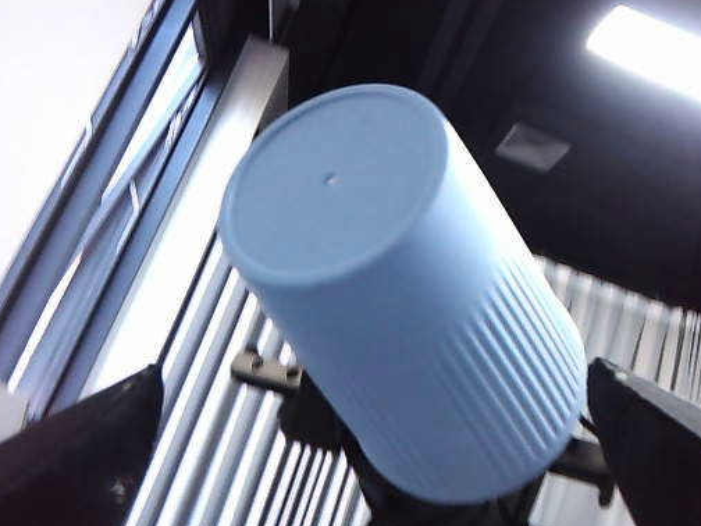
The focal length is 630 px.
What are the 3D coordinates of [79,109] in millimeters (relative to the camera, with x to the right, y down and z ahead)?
(-540, -308, 1288)

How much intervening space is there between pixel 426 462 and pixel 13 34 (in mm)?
1074

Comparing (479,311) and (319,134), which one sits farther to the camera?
(319,134)

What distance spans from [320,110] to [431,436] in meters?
0.107

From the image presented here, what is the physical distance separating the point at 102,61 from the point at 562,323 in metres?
1.315

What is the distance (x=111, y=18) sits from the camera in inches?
50.45

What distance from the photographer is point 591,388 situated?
0.429 ft

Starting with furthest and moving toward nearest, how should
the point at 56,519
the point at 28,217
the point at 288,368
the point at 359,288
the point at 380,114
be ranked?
the point at 28,217, the point at 288,368, the point at 380,114, the point at 359,288, the point at 56,519

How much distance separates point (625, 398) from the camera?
0.113 meters

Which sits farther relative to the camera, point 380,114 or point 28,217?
point 28,217

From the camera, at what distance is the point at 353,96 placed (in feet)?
0.641

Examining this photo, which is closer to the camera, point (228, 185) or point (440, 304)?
point (440, 304)

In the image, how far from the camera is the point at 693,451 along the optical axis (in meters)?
0.095

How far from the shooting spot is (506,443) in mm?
191

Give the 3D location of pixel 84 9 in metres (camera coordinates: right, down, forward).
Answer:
(-0.487, -0.466, 1.177)

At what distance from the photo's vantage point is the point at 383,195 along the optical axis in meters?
0.169

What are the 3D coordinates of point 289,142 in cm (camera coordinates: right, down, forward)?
(-1.9, -3.8, 19.7)

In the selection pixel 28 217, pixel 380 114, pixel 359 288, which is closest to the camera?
pixel 359 288

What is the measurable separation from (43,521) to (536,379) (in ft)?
0.448

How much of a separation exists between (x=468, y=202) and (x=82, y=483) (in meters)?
0.112

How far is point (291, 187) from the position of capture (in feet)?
0.612

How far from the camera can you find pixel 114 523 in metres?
0.114

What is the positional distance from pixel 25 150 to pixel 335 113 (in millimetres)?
1153
